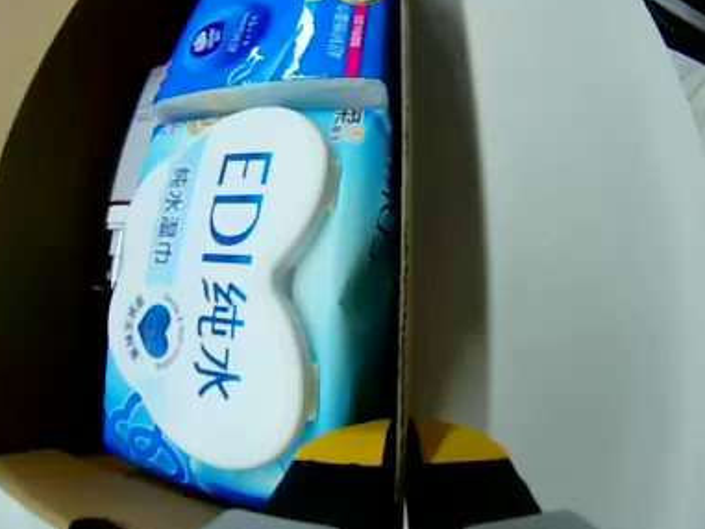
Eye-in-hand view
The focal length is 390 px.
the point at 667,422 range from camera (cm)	13.2
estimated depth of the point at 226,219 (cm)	11.5
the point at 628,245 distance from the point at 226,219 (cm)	17.3
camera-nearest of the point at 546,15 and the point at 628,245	point at 628,245
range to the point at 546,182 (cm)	16.5
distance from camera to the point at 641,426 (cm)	13.5
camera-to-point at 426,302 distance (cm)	16.2
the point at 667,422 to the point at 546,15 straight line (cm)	24.1
